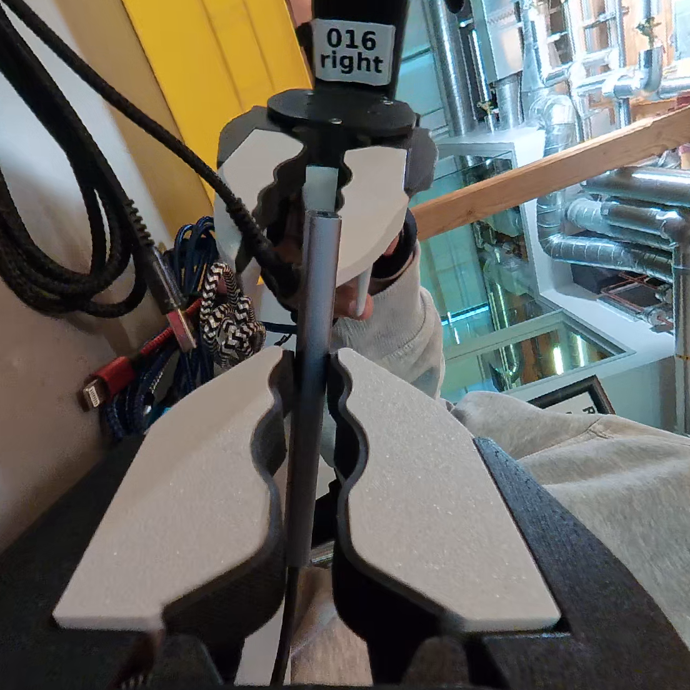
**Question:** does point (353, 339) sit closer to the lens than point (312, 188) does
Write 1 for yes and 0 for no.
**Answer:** 0

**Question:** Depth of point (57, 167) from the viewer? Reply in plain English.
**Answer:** Depth: 17.6 centimeters.

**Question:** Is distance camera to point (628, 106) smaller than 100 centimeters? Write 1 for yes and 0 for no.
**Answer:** 0

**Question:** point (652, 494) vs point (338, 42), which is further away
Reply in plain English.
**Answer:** Point (652, 494) is the more distant one.

